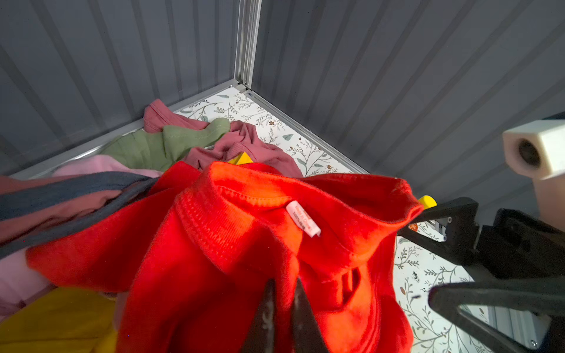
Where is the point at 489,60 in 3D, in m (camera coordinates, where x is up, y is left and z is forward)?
(0.174, -0.333, 0.318)

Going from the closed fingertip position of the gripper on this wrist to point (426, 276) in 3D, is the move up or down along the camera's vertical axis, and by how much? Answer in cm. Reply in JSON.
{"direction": "down", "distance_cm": 12.2}

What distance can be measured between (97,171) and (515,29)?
0.614 m

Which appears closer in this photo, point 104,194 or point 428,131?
point 104,194

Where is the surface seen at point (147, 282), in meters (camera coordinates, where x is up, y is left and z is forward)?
(-0.045, 0.061, 0.090)

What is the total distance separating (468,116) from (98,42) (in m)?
0.636

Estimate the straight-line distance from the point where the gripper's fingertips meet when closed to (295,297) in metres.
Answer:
0.017

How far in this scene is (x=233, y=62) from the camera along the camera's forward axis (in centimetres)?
56.1

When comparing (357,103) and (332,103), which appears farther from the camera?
(332,103)

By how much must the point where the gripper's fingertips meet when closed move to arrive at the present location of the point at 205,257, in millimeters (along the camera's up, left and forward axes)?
(14, 37, 2)

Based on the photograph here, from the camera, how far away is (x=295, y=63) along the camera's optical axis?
1.652 ft

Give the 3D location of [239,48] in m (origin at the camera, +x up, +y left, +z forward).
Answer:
(0.324, 0.117, 0.538)

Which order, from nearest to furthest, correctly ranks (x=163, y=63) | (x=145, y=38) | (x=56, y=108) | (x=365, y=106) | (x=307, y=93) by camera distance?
(x=56, y=108)
(x=145, y=38)
(x=163, y=63)
(x=365, y=106)
(x=307, y=93)

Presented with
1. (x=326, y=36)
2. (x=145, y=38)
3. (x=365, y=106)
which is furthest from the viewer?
(x=365, y=106)

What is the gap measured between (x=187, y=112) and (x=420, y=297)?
1.845 ft

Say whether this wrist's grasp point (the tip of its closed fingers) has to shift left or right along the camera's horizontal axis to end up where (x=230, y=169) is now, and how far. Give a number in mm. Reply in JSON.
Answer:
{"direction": "left", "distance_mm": 27}

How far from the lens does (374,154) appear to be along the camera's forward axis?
20.31 inches

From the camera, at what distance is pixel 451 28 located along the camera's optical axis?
0.323 metres

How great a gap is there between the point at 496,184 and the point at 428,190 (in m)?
0.117

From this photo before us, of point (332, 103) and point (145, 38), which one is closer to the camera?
point (145, 38)

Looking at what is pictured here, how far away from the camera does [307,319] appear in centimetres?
6.8

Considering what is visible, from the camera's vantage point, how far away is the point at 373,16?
0.369 meters

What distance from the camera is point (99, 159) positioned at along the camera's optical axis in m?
0.266

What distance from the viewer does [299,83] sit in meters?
0.526

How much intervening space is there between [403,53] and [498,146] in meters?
0.240

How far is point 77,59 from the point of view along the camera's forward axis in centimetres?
29.1

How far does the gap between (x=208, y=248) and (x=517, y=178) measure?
0.564 meters
